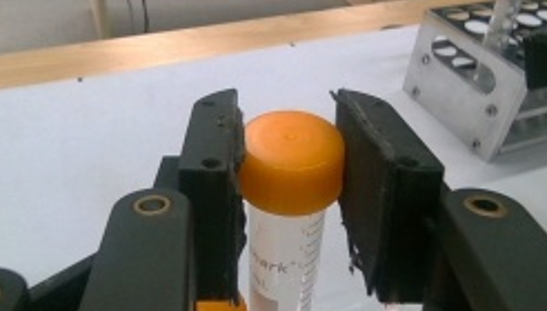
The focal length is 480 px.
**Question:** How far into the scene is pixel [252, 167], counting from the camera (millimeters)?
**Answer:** 92 mm

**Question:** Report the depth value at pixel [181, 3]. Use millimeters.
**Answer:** 2164 mm

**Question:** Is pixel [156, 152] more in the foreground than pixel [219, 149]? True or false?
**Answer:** false

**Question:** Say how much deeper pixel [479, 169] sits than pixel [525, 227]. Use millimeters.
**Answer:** 277 mm

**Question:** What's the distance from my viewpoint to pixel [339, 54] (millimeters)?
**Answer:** 460 mm

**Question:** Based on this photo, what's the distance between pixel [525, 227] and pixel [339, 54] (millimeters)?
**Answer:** 406 mm

